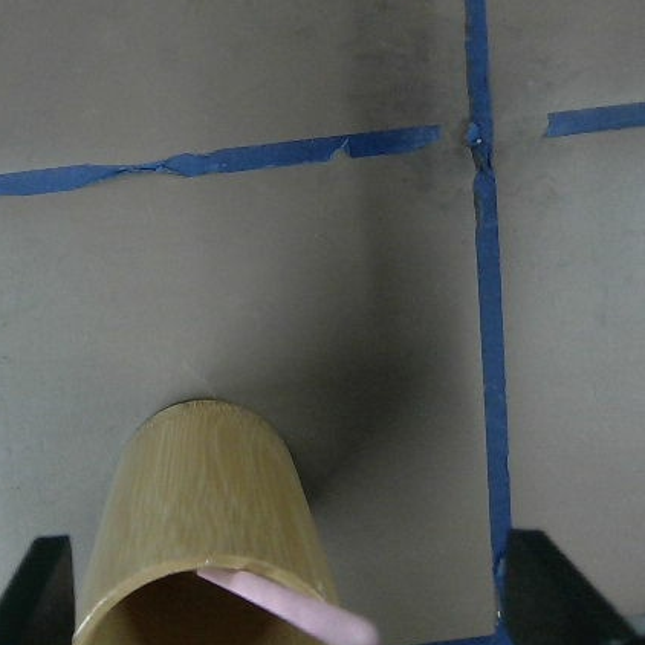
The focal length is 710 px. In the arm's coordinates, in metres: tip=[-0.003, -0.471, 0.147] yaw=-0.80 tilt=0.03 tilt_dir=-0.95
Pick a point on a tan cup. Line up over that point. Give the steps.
Tan cup: at (207, 492)
Spot straight below the gripper: (250, 392)
Offset right in the picture ≈ -0.018 m
Offset up in the picture ≈ -0.010 m
Picture right, in the arm's axes = (cos(yaw), sin(yaw)) = (cos(-0.80), sin(-0.80)) = (0.697, -0.717)
Picture up, in the arm's axes = (-sin(yaw), cos(yaw)) = (0.717, 0.697)
Move = offset right × picture right + offset up × picture up = -0.018 × (0.697, -0.717) + (-0.010) × (0.717, 0.697) = (-0.020, 0.006) m
New position = tip + move = (-0.003, -0.471) + (-0.020, 0.006) = (-0.023, -0.465) m
Distance to move = √((-0.020)² + 0.006²) = 0.021 m
Lined up to begin with (within 0.02 m)? 0.021 ≥ 0.02, so no
